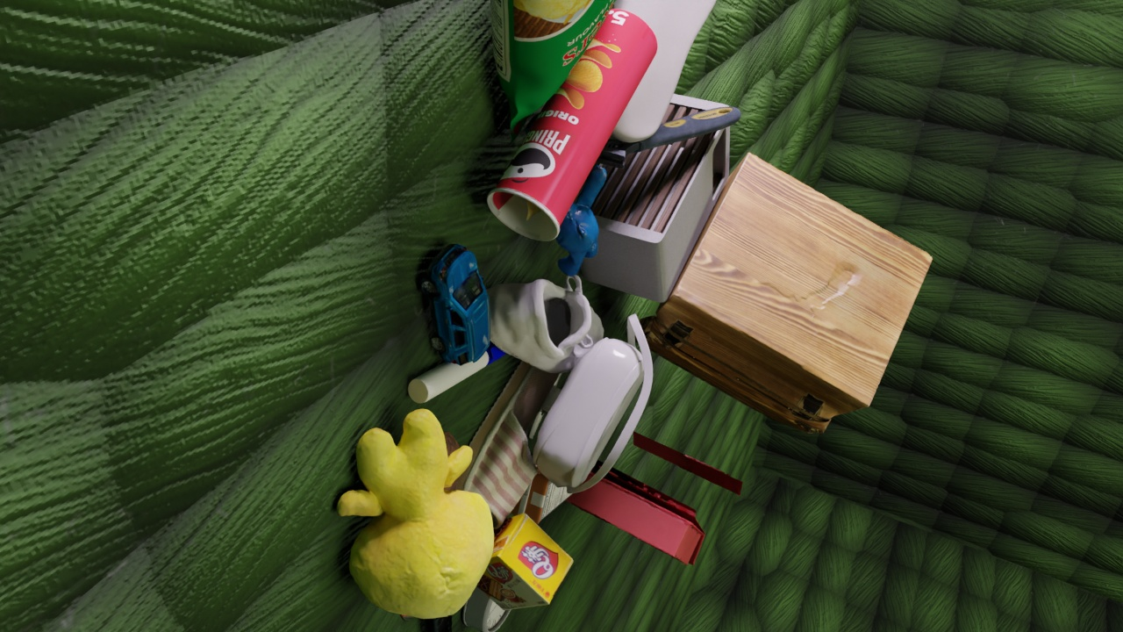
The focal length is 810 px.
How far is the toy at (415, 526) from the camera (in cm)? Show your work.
Edge pixels: (416, 409), (416, 619)
True span ≈ 18.4 cm
Apparent span = 619 − 409 = 210 px
Depth = focal length × true span ÷ apparent span = 810 × 18.4 ÷ 210 = 71.0 cm
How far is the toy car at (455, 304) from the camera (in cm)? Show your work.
Edge pixels: (449, 245), (470, 362)
True span ≈ 10.6 cm
Apparent span = √((470 − 449)² + (362 − 245)²) = 119 px
Depth = focal length × true span ÷ apparent span = 810 × 10.6 ÷ 119 = 72.2 cm
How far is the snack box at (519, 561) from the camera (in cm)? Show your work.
Edge pixels: (545, 532), (502, 608)
True span ≈ 10.0 cm
Apparent span = √((545 − 502)² + (608 − 532)²) = 87 px
Depth = focal length × true span ÷ apparent span = 810 × 10.0 ÷ 87 = 93.1 cm
